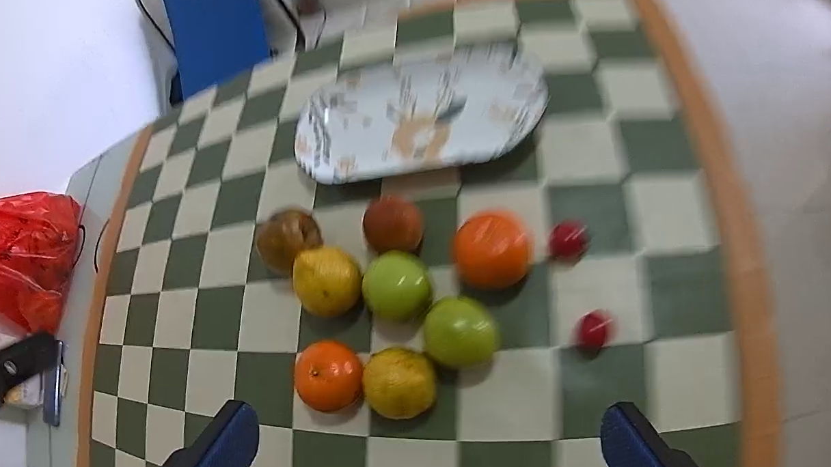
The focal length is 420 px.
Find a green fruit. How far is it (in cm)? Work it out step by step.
Location: (459, 328)
Edge pixels: (424, 334), (498, 330)
Span in pixels = sqrt((498 - 424)^2 + (334 - 330)^2) = 74 px
Real span ≈ 6.0 cm
Distance = focal length * real span / span in pixels = 420 * 6.0 / 74 = 34.1 cm
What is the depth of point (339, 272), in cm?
38.2
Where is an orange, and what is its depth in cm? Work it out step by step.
Location: (327, 371)
Edge pixels: (328, 340), (328, 412)
Span in pixels = 412 - 340 = 72 px
Real span ≈ 6.6 cm
Distance = focal length * real span / span in pixels = 420 * 6.6 / 72 = 38.5 cm
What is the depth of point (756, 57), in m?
1.07
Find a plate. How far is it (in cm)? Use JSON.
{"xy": [463, 106], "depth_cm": 43.5}
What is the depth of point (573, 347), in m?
0.34
